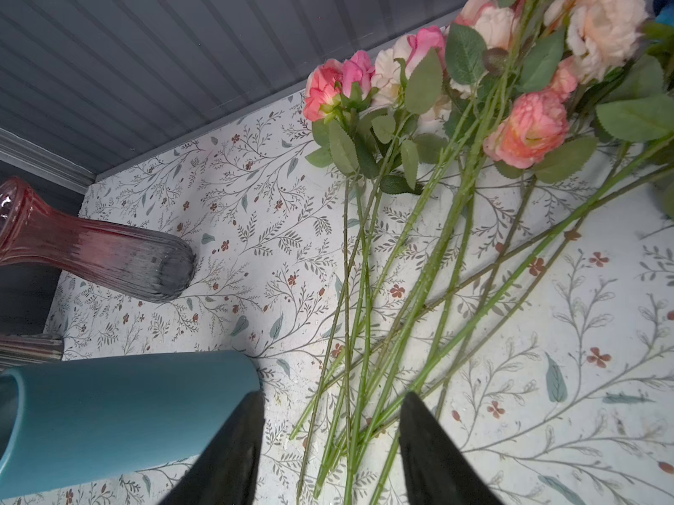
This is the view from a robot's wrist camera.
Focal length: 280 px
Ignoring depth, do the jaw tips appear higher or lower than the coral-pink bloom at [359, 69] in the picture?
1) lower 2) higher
1
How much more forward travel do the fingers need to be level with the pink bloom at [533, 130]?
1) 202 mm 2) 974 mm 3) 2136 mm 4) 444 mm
1
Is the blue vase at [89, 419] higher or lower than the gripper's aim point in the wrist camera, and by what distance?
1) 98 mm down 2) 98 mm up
1
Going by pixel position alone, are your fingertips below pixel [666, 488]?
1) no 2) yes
1
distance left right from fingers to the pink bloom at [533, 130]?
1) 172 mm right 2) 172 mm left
1
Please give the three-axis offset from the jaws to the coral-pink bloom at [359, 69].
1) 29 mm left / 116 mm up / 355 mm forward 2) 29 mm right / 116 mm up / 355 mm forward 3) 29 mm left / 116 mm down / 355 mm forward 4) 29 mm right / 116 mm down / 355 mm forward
2
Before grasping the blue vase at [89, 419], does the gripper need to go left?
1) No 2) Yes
2
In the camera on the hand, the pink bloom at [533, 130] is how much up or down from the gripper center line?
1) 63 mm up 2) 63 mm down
1
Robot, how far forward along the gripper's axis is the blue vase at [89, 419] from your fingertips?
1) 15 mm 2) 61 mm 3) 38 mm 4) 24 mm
2
